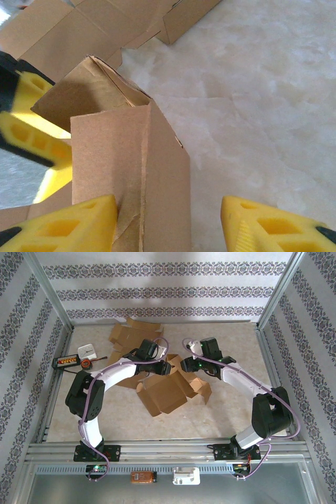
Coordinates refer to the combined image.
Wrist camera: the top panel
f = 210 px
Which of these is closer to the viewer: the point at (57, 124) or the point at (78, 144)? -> Should be the point at (78, 144).
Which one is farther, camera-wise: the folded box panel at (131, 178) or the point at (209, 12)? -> My answer is the point at (209, 12).
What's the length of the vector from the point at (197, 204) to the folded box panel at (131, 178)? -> 5.9 inches or so.
